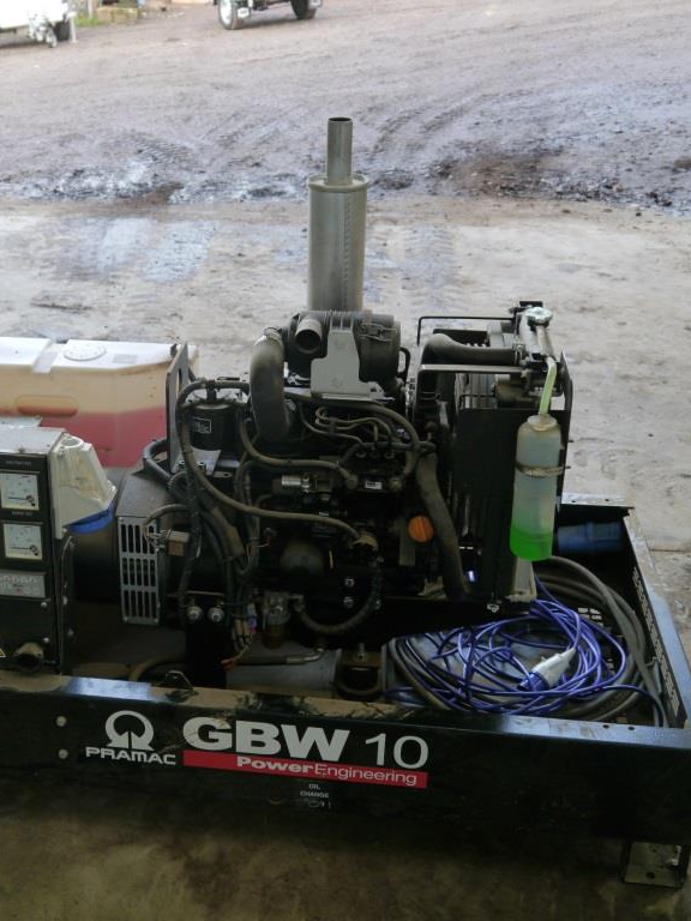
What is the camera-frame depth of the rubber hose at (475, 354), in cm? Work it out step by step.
Opposite edges: (422, 348), (516, 351)
Actual span parallel to the image plane ≈ 16.8 cm
Span in pixels = √((516 - 422)² + (351 - 348)²) = 94 px
Focal length ≈ 1210 px
Distance from the camera = focal length · actual span / span in pixels = 1210 · 16.8 / 94 = 216.3 cm
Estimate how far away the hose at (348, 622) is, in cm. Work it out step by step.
Opposite edges: (294, 611), (380, 580)
Actual span parallel to the image plane ≈ 17.1 cm
Span in pixels = √((380 - 294)² + (611 - 580)²) = 91 px
Distance from the camera = focal length · actual span / span in pixels = 1210 · 17.1 / 91 = 227.4 cm
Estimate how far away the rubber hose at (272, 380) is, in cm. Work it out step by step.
Opposite edges: (264, 331), (273, 444)
Actual span parallel to the image plane ≈ 20.4 cm
Span in pixels = √((273 - 264)² + (444 - 331)²) = 113 px
Distance from the camera = focal length · actual span / span in pixels = 1210 · 20.4 / 113 = 218.4 cm
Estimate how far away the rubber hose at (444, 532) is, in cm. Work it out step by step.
Opposite edges: (421, 451), (460, 600)
Actual span parallel to the image plane ≈ 28.0 cm
Span in pixels = √((460 - 421)² + (600 - 451)²) = 154 px
Distance from the camera = focal length · actual span / span in pixels = 1210 · 28.0 / 154 = 220.0 cm
